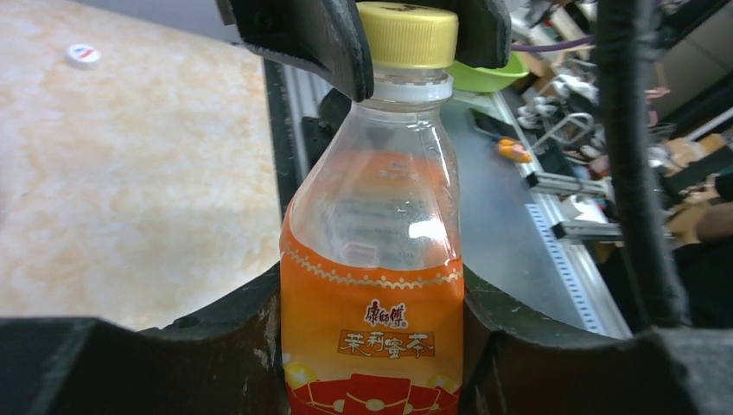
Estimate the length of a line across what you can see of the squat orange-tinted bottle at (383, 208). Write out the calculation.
True span ≈ 4.8 cm
Opposite edges: (288, 208), (459, 208)
Span in the image = 459 - 288 = 171 px
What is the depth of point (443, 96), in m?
0.100
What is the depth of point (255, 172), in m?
0.491
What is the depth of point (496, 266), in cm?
61.5
